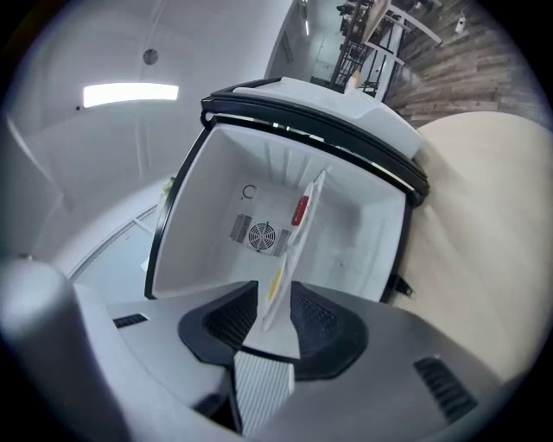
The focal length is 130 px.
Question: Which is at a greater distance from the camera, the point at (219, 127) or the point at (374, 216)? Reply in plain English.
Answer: the point at (374, 216)

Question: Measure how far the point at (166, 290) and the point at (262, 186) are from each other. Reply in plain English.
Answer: My estimate is 384 mm.

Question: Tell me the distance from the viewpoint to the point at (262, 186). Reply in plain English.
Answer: The point at (262, 186) sits about 419 mm away.

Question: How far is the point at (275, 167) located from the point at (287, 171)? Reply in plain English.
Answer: Approximately 32 mm.

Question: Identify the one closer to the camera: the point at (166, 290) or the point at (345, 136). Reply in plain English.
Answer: That would be the point at (345, 136).

